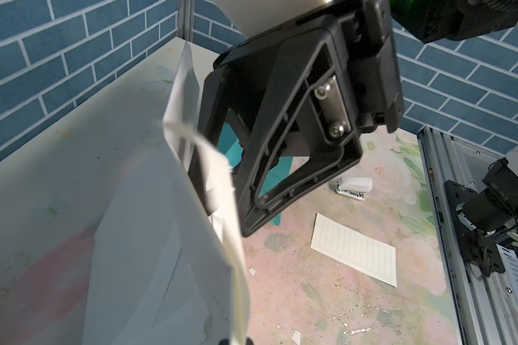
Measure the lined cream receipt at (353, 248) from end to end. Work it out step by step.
Real span ≈ 14.0 cm
Opposite edges: (313, 230), (395, 267)
Apparent span = √((395 − 313)² + (267 − 230)²) = 90 px
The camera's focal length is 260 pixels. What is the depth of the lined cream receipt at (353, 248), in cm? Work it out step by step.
Depth = focal length × real span ÷ apparent span = 260 × 14.0 ÷ 90 = 40.4 cm
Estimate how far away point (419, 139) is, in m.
0.688
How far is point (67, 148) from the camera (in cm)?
42.0
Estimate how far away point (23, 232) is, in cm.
33.2
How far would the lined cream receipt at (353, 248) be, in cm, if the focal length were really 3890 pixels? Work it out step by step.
Depth = focal length × real span ÷ apparent span = 3890 × 14.0 ÷ 90 = 605.1 cm
